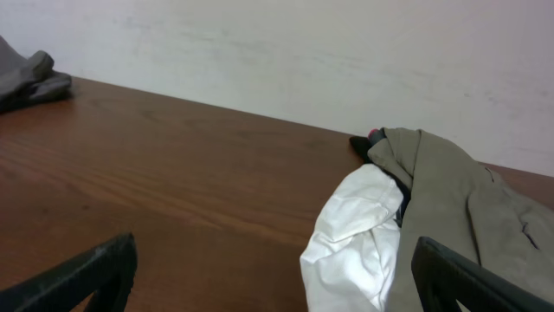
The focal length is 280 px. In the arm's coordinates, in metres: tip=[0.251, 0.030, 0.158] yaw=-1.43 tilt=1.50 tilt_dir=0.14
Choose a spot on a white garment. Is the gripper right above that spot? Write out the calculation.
White garment: at (349, 255)
Where the gripper would land: below the image
Error right in the image ≈ 0.092 m
Error up in the image ≈ 0.141 m
Image right, in the arm's axes = (cos(yaw), sin(yaw)) = (cos(-1.43), sin(-1.43)) = (0.140, -0.990)
Image up, in the arm's axes = (-sin(yaw), cos(yaw)) = (0.990, 0.140)
Move = error right × image right + error up × image up = 0.092 × (0.140, -0.990) + 0.141 × (0.990, 0.140) = (0.152, -0.071) m
Goal = tip + move = (0.251, 0.030) + (0.152, -0.071) = (0.403, -0.041) m
Length of the move = √(0.152² + (-0.071)²) = 0.168 m
Lined up (within 0.02 m)? 0.168 ≥ 0.02, so no
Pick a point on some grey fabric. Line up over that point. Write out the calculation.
Grey fabric: at (466, 211)
Where the gripper would land: below the image
Error right in the image ≈ 0.252 m
Error up in the image ≈ 0.209 m
Image right, in the arm's axes = (cos(yaw), sin(yaw)) = (cos(-1.43), sin(-1.43)) = (0.140, -0.990)
Image up, in the arm's axes = (-sin(yaw), cos(yaw)) = (0.990, 0.140)
Move = error right × image right + error up × image up = 0.252 × (0.140, -0.990) + 0.209 × (0.990, 0.140) = (0.242, -0.220) m
Goal = tip + move = (0.251, 0.030) + (0.242, -0.220) = (0.493, -0.190) m
Length of the move = √(0.242² + (-0.220)²) = 0.327 m
Lined up before moving (within 0.02 m)? 0.327 ≥ 0.02, so no
